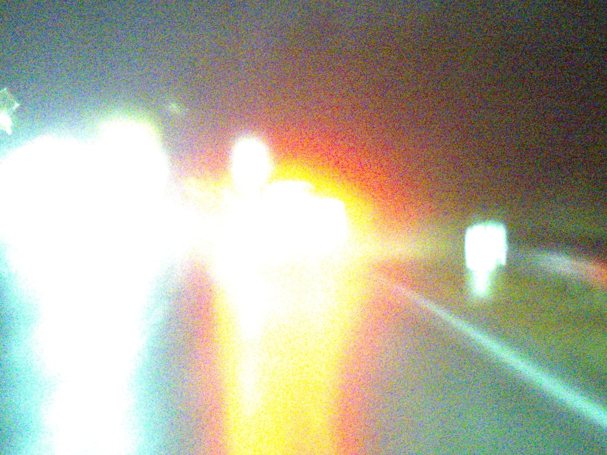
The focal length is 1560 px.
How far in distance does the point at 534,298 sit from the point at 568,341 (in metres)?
6.77

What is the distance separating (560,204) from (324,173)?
3644cm

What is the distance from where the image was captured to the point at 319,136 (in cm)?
7848

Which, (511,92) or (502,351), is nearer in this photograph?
(502,351)

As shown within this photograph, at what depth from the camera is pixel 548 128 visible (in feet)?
146

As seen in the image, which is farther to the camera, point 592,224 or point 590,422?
point 592,224

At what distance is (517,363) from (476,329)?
381 cm

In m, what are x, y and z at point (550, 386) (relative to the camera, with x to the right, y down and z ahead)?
(2.07, 1.33, 13.04)

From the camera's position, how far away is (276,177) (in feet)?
257

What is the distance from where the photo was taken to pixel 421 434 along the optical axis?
33.4ft

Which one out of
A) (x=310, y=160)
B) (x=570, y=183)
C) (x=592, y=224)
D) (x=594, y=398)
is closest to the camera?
(x=594, y=398)

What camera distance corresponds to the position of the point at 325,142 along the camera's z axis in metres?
78.5

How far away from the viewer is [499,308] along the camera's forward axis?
2107 centimetres

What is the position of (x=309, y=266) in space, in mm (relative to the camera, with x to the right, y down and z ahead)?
(120, 699, 28309)

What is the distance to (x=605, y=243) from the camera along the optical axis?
113 feet

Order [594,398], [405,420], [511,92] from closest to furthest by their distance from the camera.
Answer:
[405,420], [594,398], [511,92]

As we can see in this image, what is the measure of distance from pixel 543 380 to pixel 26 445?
5.23m

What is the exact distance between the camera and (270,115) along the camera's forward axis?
7812cm

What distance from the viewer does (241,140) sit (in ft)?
257

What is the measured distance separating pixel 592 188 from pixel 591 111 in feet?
7.90

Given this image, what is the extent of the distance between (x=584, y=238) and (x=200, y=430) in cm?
2665

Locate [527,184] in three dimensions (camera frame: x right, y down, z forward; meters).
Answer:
(6.60, -1.25, 45.77)
